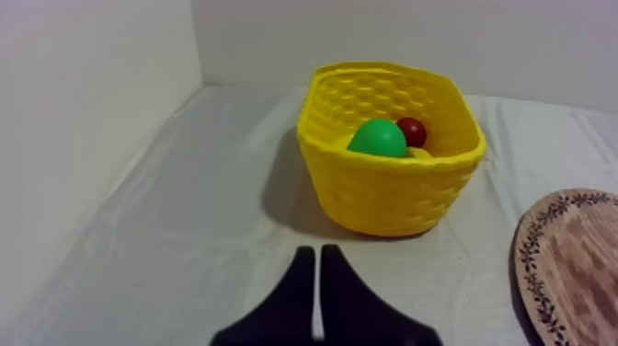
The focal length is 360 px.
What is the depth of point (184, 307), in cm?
31.8
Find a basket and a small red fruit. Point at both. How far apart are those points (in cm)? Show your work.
Basket: pixel (391, 184), depth ≈ 32.8 cm
Small red fruit: pixel (411, 130), depth ≈ 46.5 cm
Difference in the image plane ≈ 9.3 cm
Depth difference = 46.5 - 32.8 = 13.7 cm
Straight-line distance = √(difference in the image plane² + depth difference²) = √(9.3² + 13.7²) = 16.6 cm
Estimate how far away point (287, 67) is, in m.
0.712
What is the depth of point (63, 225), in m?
0.378
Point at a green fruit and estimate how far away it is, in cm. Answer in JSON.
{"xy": [377, 138], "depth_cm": 40.9}
